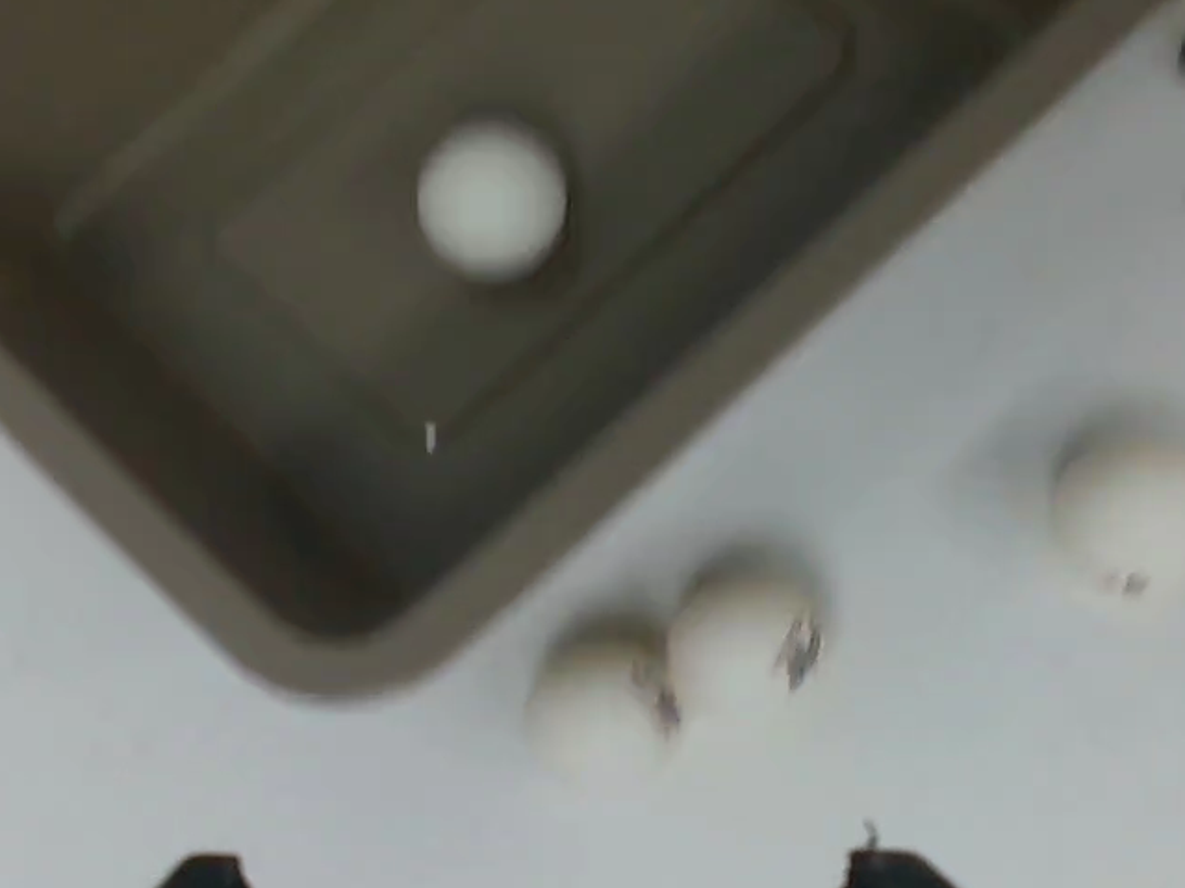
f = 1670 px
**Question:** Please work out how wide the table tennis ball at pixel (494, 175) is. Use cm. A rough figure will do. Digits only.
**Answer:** 4

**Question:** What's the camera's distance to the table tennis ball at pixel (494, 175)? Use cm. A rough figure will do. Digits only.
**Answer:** 47

